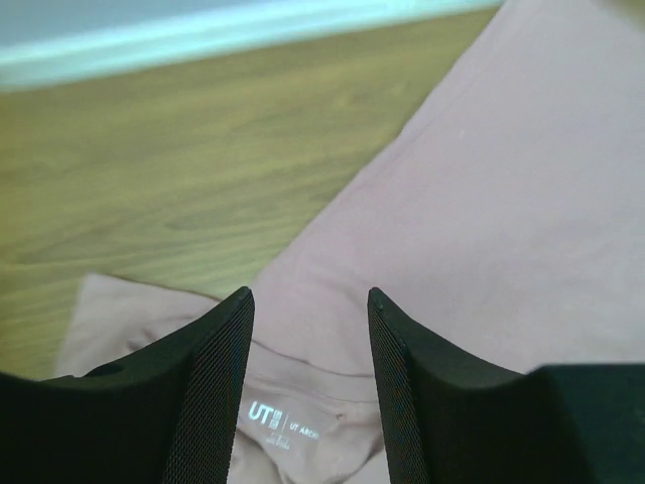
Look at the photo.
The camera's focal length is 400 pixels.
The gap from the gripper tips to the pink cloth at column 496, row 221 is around eight inches.
